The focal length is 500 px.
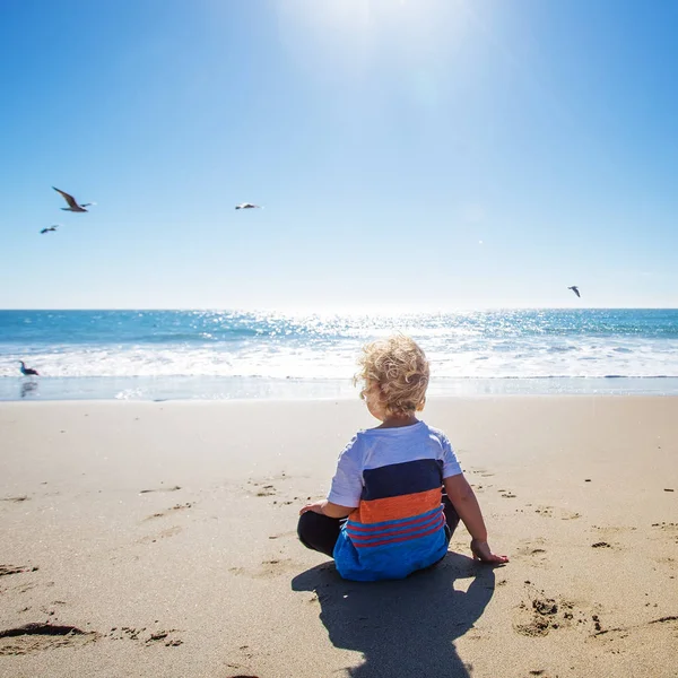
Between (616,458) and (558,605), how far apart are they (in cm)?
283

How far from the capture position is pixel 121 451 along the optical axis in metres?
5.11

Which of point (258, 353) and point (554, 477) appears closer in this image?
point (554, 477)

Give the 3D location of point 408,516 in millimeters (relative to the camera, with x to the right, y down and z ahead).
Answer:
(307, 786, 2207)

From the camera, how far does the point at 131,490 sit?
153 inches

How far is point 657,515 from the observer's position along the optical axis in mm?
3066

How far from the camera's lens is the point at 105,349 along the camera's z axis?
21.5 metres

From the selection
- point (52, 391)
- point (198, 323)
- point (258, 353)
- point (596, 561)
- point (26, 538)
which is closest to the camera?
point (596, 561)

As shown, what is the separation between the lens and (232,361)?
55.0ft

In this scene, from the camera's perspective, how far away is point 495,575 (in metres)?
2.40

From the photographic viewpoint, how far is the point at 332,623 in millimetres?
2062

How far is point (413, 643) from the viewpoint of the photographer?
6.26 feet

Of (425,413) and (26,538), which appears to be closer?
(26,538)

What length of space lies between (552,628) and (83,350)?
22.3 metres

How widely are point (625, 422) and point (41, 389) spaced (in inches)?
408

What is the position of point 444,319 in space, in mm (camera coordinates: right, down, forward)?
(14702, -2752, 69562)

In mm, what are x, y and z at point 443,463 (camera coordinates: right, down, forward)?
(473, 565, 2264)

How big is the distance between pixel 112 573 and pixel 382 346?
5.93 feet

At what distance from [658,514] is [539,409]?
4.12m

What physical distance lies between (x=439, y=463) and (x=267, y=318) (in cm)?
7378

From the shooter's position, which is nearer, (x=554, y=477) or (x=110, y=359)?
(x=554, y=477)

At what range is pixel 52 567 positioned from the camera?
2.61 m

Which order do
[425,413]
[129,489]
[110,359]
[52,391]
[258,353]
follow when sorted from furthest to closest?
[258,353] → [110,359] → [52,391] → [425,413] → [129,489]
